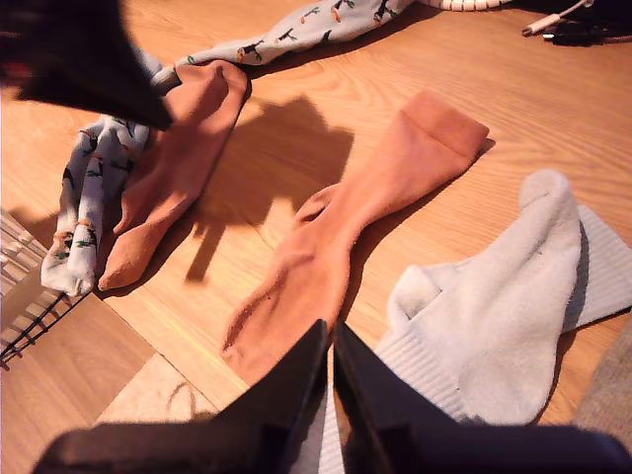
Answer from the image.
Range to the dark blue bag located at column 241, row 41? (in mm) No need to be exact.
I can't find the dark blue bag in this picture.
Point to a ribbed light sock.
column 494, row 316
What's the depth of the spot at column 402, row 53 in this frame? (in mm) No need to be exact.
430 millimetres.
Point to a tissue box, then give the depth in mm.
This image doesn't seem to have a tissue box in it.
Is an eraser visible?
no
